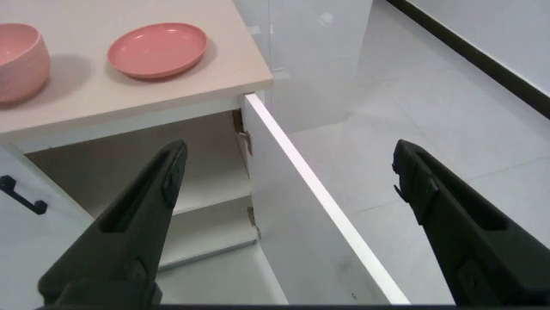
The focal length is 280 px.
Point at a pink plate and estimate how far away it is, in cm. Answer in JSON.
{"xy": [159, 50], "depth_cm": 51.1}
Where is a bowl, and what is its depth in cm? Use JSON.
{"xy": [21, 38], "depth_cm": 44.7}
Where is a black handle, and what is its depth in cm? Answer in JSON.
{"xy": [39, 207], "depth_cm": 51.8}
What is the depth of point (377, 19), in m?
2.034
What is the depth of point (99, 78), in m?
0.457
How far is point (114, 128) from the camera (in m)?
0.446
